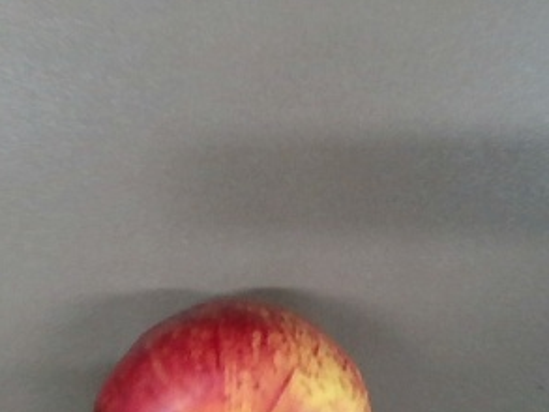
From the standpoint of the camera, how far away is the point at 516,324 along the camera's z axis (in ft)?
0.774

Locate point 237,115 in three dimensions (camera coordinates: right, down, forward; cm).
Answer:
(-1.2, -2.8, 22.3)

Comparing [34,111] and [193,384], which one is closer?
[193,384]

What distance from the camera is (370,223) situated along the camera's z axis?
0.229 metres

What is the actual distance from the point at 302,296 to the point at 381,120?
6.0cm

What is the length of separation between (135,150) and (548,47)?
13.0cm

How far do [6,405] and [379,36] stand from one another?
16.5 centimetres

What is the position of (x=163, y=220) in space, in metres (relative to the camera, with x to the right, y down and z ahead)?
(-0.035, 0.004, 0.225)

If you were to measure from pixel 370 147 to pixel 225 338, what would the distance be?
82 millimetres

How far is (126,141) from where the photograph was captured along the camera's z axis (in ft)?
0.727

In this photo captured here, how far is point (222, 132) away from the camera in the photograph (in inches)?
8.79

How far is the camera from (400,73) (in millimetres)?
225

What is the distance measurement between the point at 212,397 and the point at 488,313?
10.6cm

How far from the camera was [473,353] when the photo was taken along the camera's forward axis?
0.236 m

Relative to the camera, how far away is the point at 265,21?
0.725 ft

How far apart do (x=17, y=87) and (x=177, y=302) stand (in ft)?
0.271

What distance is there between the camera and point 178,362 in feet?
0.570

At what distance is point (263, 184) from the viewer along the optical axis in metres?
0.226

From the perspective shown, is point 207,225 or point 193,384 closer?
point 193,384

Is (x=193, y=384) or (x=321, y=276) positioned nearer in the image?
(x=193, y=384)

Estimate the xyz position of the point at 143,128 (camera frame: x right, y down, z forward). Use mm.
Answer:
(-40, -24, 222)
